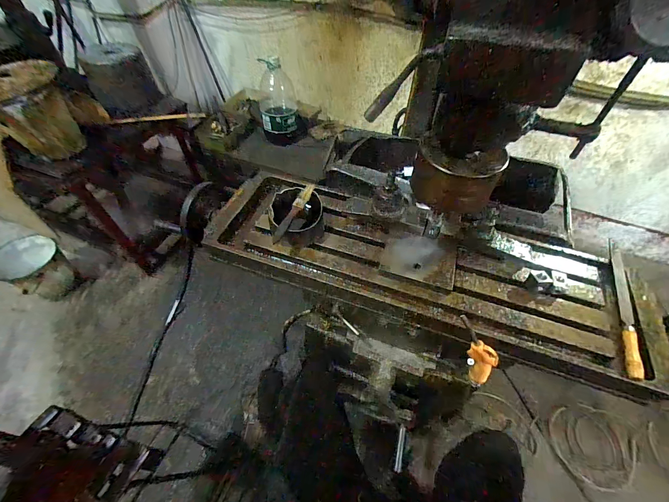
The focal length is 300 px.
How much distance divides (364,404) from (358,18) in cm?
160.7

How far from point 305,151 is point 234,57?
2.674ft

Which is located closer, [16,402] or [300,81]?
[16,402]

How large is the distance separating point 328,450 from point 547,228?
24.08 inches

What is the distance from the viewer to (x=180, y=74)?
1754 millimetres

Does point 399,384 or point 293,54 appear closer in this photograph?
point 399,384

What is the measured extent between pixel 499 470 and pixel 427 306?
0.359 meters

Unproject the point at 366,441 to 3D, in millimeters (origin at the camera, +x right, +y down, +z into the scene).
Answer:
(63, 373, 581)

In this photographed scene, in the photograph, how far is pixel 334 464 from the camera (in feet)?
1.847

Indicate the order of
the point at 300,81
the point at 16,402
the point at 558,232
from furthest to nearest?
the point at 300,81, the point at 558,232, the point at 16,402

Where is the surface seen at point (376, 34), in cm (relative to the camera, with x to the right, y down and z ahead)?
(20.0, -102.5, 141.2)

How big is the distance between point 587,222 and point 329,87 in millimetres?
1622

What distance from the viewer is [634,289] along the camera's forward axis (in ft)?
1.750

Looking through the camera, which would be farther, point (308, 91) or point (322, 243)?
point (308, 91)

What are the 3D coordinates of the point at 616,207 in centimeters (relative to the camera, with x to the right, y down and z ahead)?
(147.0, -22.8, 155.1)

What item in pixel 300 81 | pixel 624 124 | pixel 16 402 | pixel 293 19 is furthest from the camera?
pixel 300 81

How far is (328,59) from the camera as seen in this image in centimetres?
155.8

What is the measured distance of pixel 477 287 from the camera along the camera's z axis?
1.729 ft

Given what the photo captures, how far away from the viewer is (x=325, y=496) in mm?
539

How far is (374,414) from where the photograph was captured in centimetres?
60.0

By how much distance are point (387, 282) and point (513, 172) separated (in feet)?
1.547

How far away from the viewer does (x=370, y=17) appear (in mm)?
1372

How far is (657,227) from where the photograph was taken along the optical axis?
61.18 inches
